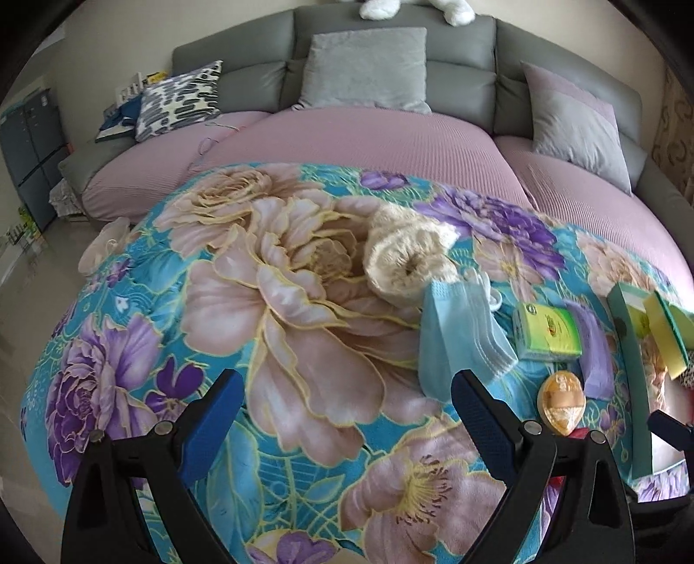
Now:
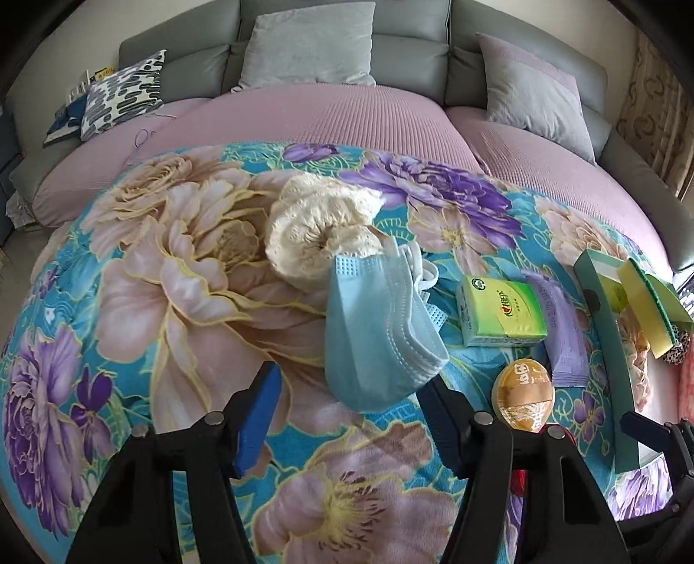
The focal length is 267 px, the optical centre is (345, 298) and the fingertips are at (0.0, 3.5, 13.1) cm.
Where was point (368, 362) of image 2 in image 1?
[460, 363]
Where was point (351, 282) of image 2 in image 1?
[443, 302]
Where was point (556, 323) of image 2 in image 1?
[589, 344]
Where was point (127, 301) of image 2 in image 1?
[220, 301]
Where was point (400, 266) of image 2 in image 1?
[479, 291]
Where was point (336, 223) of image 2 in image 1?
[422, 251]
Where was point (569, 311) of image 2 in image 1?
[601, 335]
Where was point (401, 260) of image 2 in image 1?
[480, 287]
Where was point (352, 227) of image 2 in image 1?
[435, 255]
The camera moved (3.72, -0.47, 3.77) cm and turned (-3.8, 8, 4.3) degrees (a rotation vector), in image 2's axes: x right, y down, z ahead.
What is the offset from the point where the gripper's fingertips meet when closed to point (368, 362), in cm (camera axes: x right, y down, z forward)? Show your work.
Match in image 1: (460, 363)
Lens distortion: too large to triangulate
Estimated depth ≈ 11.3 cm
Right of the camera = (x - centre x) · depth / focal length = (368 - 345) · 11.3 / 267 = 1.0 cm
Down from the camera = (y - centre y) · depth / focal length = (362 - 298) · 11.3 / 267 = 2.7 cm
Offset = (right, down, depth) - fingertips = (1.0, 2.7, 11.3) - (0.0, 3.5, 13.1) = (1.0, -0.8, -1.8) cm
Would the fingertips close on that exact spot? maybe
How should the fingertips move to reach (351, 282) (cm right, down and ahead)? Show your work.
Match in image 1: (443, 302)
Lens distortion: too large to triangulate
Estimated depth ≈ 13.8 cm
Right of the camera = (x - centre x) · depth / focal length = (351 - 345) · 13.8 / 267 = 0.3 cm
Down from the camera = (y - centre y) · depth / focal length = (282 - 298) · 13.8 / 267 = -0.8 cm
Offset = (right, down, depth) - fingertips = (0.3, -0.8, 13.8) - (0.0, 3.5, 13.1) = (0.3, -4.3, 0.7) cm
Would the fingertips close on that exact spot? no
